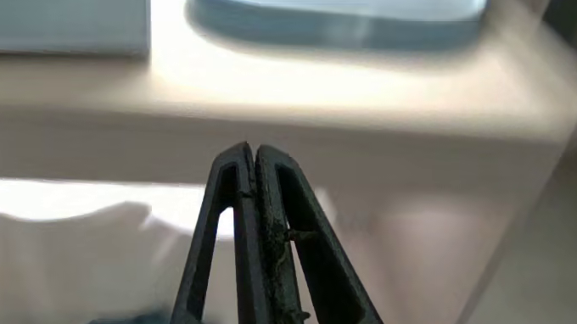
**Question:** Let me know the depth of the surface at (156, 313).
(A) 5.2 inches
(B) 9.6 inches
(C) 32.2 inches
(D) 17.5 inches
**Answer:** (C)

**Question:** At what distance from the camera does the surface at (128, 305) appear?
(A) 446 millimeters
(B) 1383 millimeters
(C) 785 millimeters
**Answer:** (C)

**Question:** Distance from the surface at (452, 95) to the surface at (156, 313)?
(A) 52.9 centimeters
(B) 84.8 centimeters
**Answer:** (A)

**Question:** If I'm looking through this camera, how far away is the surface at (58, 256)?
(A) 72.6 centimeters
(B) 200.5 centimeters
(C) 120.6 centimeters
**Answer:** (A)

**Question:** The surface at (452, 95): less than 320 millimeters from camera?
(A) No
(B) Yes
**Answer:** (A)

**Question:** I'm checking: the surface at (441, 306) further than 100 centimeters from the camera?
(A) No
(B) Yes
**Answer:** (A)

